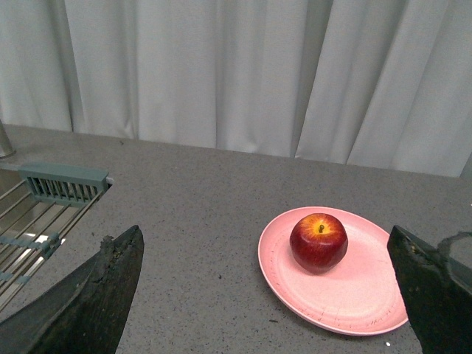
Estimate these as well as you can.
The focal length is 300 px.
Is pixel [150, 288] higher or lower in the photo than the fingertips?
lower
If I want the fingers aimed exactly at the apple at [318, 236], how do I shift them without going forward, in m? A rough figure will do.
0.10 to the right, 0.20 down
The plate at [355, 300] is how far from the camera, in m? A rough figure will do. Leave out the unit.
0.40
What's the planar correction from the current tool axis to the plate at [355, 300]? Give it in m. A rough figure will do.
0.15 to the right, 0.27 down
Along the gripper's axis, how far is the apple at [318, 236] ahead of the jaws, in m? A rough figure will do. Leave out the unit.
0.23
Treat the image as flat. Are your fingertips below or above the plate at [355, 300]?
above
